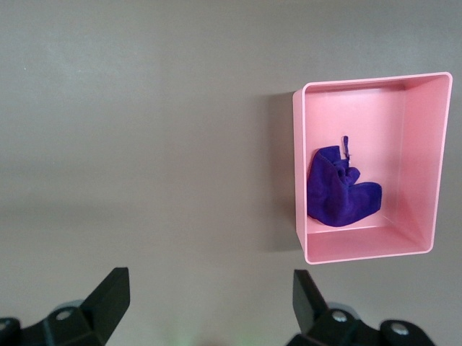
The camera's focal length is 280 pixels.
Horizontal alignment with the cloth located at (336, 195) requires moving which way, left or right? Right
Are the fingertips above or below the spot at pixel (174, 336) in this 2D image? Above
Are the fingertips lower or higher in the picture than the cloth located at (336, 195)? Lower
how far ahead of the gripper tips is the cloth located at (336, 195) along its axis 38.6 centimeters
